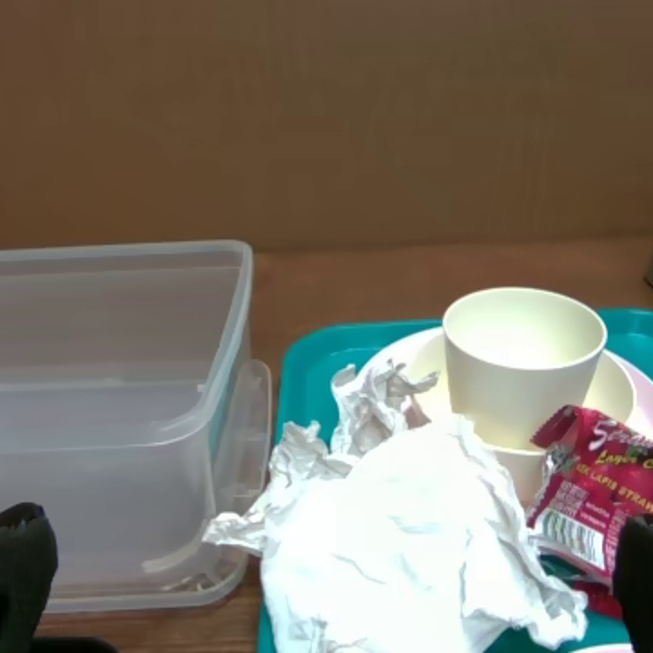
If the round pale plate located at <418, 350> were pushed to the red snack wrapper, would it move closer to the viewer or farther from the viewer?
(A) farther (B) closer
B
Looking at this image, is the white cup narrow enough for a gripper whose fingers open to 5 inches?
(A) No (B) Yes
B
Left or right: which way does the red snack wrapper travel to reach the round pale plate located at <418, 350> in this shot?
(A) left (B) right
A
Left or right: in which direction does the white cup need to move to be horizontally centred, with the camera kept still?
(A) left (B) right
A
